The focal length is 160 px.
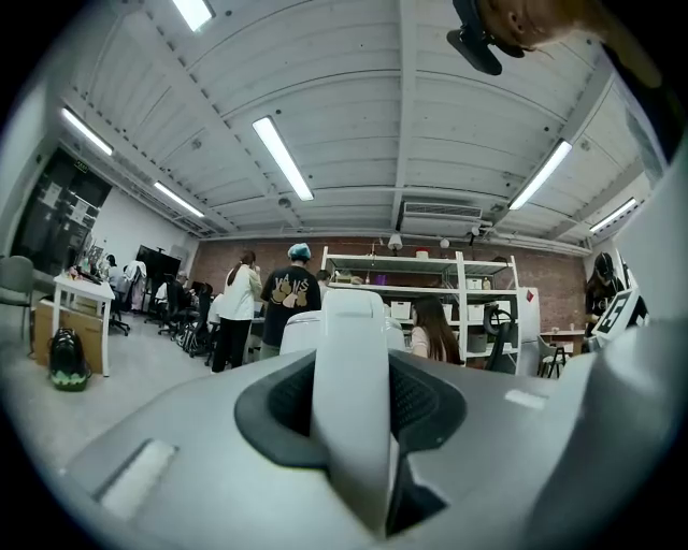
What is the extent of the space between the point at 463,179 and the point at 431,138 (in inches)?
32.42

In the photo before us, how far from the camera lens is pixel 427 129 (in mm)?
1250

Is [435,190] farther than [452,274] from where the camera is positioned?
No

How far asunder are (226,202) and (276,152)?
222.3cm

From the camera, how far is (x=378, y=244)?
2.740 meters

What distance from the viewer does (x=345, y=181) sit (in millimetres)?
2157

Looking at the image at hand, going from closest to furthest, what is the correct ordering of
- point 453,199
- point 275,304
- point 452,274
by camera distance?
point 275,304, point 453,199, point 452,274

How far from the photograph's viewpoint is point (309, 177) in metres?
2.133

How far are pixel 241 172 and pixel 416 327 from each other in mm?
3000

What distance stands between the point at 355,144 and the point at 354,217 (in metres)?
1.480

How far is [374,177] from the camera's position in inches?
80.02

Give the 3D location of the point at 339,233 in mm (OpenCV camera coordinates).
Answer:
(-127, -742, 3038)

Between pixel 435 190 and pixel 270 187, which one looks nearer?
pixel 435 190

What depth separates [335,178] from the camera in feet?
6.961

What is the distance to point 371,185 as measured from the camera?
85.59 inches

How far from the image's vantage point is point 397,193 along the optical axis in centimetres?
204.0

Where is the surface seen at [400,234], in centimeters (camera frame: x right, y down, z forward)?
(98.1, -68.0, 279.2)
